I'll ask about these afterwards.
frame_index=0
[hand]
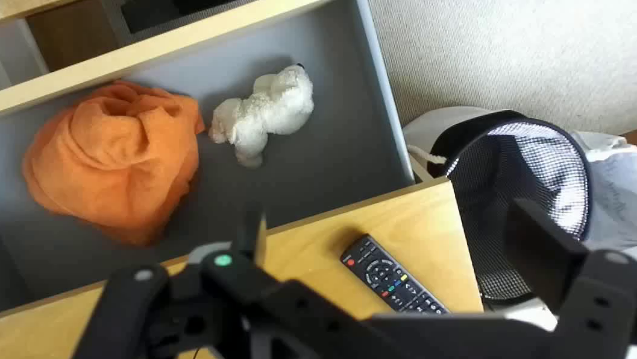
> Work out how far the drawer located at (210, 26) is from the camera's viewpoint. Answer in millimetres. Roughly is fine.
540
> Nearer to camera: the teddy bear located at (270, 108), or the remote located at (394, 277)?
remote
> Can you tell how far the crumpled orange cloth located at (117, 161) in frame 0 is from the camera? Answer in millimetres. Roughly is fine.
630
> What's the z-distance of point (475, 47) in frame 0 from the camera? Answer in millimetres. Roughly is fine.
1259
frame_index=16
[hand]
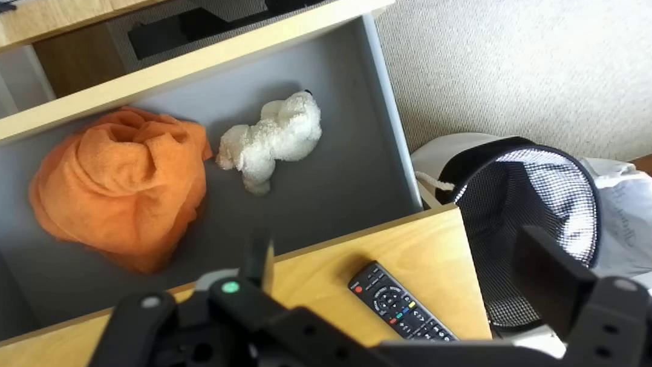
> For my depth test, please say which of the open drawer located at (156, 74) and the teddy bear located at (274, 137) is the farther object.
teddy bear
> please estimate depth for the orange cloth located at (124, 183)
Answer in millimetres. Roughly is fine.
626
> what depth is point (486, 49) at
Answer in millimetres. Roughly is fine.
1260
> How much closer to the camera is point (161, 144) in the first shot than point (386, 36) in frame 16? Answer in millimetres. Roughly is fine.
626
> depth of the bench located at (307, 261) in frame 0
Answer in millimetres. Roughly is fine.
575
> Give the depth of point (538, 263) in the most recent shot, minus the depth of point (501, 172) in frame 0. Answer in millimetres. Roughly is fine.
-1042
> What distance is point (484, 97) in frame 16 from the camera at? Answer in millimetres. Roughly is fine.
1293
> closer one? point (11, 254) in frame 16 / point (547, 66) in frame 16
point (11, 254) in frame 16
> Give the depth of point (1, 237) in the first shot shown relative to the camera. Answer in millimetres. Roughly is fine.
835
